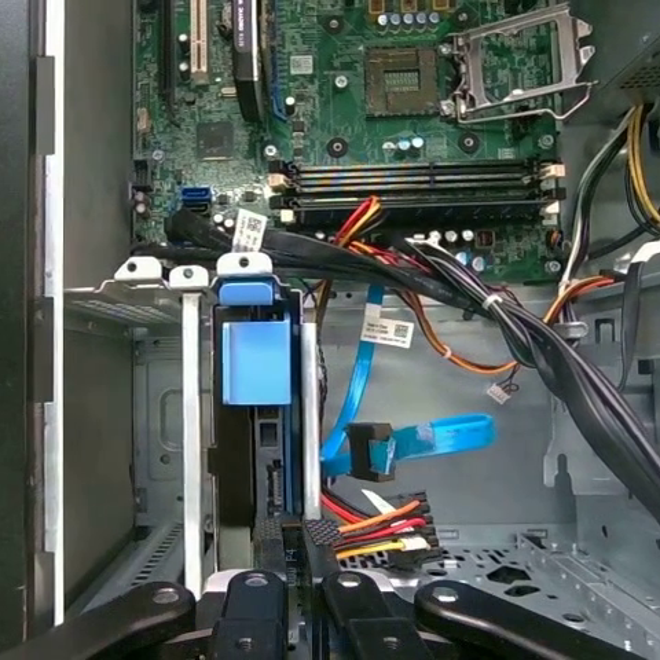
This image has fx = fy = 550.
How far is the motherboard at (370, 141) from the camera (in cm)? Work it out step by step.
True size ≈ 24.3 cm
Endpoints: (135, 141), (557, 141)
Apparent size = 557 − 135 = 422 px
Distance = focal length × true size ÷ apparent size = 550 × 24.3 ÷ 422 = 31.7 cm
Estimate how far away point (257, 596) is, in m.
0.103
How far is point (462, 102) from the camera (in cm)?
30.9
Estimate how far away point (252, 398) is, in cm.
17.1
